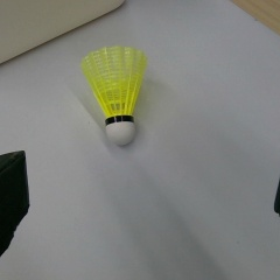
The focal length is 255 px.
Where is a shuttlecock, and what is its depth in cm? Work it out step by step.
Location: (117, 95)
Edges: (114, 47), (114, 142)
Apparent span = 142 - 47 = 95 px
Physical span ≈ 8.3 cm
Distance = focal length × physical span / apparent span = 255 × 8.3 / 95 = 22.3 cm
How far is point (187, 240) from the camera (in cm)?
19.8
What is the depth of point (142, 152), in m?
0.236
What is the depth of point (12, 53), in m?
0.282
